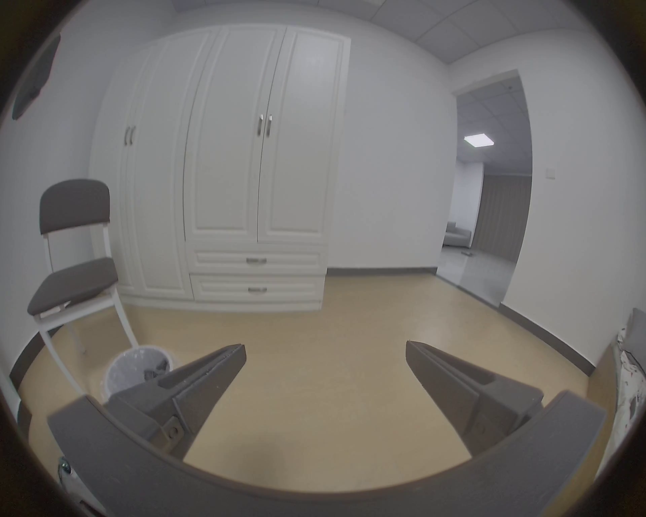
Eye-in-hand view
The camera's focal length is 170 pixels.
Q1. Need to know the nearer one: the surface at (286, 113) or the surface at (416, 262).
A1. surface at (286, 113)

Q2. Need to know the nearer one: the surface at (371, 177) or the surface at (324, 205).
A2. surface at (324, 205)

Q3. Need to know the nearer one: the surface at (458, 252) or the surface at (185, 349).
A3. surface at (185, 349)

Q4. depth from camera for the surface at (453, 160)
In feet, please.
A4. 5.4

Q5. Find the distance between the surface at (371, 177) and the surface at (324, 205). In feet, please.
A5. 2.8

Q6. If I drew a straight line from the surface at (185, 349) to the surface at (416, 262), how long would it be? In feet, please.
A6. 7.4

Q7. How much is the distance from the surface at (286, 113) to the surface at (453, 160)? In feet, please.
A7. 6.7

